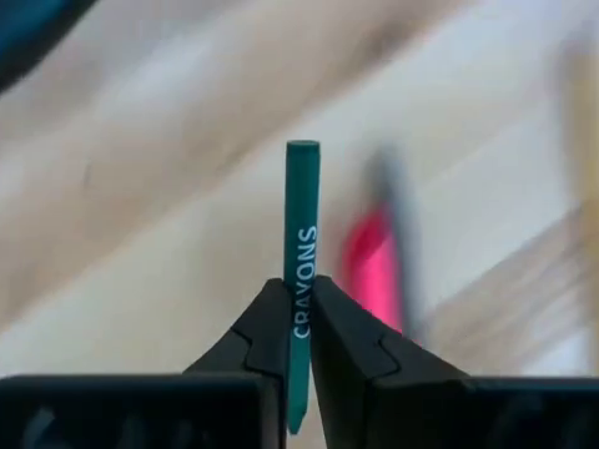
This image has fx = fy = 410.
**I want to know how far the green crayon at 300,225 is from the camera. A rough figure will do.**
Somewhere near 9 cm.

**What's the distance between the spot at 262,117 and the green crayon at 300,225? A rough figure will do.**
They're about 6 cm apart.

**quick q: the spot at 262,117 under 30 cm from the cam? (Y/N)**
Y.

